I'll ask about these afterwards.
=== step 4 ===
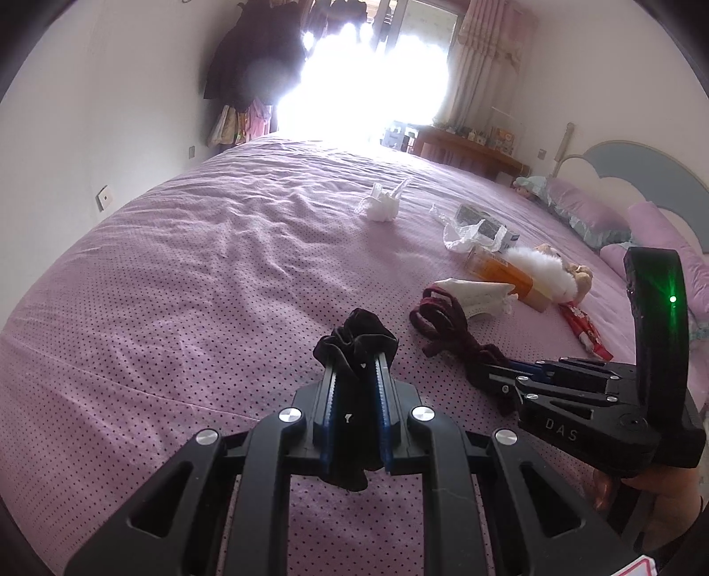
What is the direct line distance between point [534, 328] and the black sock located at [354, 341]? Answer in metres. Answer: 0.236 m
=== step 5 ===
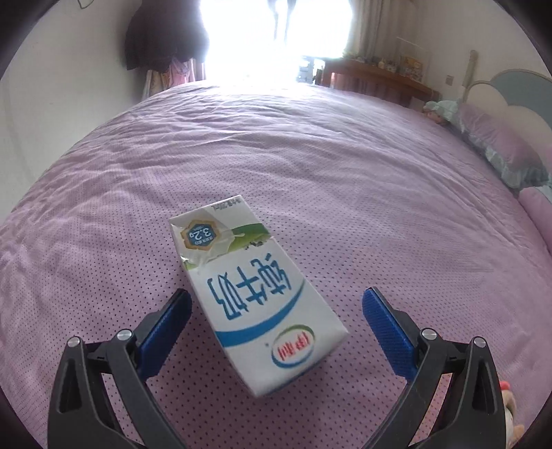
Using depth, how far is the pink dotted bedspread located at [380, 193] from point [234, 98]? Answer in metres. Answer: 0.503 m
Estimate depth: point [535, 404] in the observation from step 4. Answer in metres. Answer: 0.111 m
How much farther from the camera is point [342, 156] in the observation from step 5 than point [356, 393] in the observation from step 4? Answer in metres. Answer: 0.182 m
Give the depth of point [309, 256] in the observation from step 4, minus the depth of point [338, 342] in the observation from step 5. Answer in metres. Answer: 0.177 m
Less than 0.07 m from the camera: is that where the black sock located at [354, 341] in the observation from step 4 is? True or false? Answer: false
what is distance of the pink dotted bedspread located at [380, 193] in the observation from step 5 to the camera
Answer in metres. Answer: 0.238 m
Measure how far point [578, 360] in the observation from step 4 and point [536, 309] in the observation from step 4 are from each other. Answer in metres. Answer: 0.148 m
